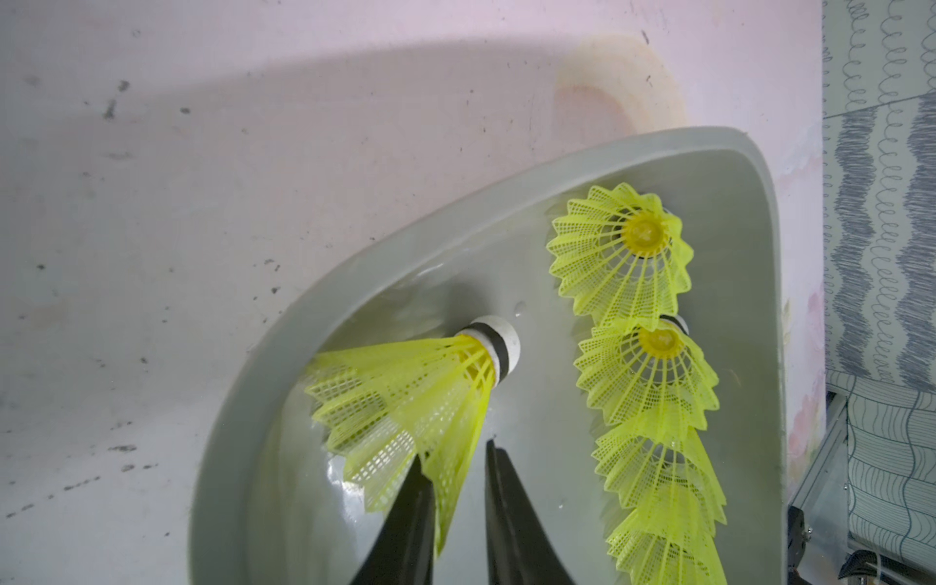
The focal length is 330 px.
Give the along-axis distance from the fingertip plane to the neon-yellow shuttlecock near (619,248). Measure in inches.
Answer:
4.4
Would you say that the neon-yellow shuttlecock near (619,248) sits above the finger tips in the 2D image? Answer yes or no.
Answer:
Yes.
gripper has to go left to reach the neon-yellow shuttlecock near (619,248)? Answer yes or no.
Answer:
No.
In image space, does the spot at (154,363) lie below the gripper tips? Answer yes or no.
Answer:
No.
